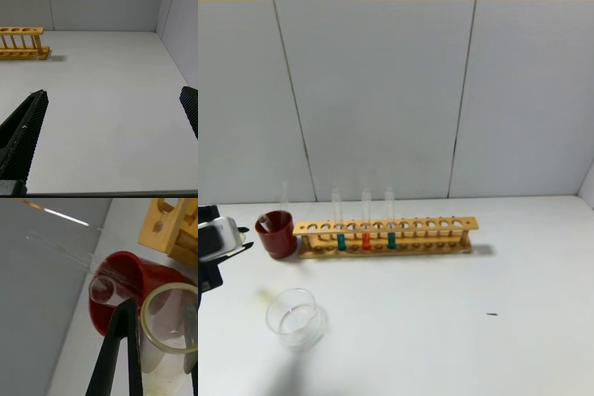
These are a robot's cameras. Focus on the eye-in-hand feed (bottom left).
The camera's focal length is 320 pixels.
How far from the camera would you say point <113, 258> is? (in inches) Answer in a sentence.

Point <113, 258> sits 12.3 in from the camera.

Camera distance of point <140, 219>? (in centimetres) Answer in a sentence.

The distance from the camera to point <140, 219> is 42.5 cm.

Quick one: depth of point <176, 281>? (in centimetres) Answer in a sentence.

The estimated depth of point <176, 281> from the camera is 30.8 cm.

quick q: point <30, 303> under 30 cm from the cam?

No

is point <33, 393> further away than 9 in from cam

Yes

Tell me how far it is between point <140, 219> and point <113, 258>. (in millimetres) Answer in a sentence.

Measured in 3D, the distance from point <140, 219> to point <113, 258> is 135 mm.

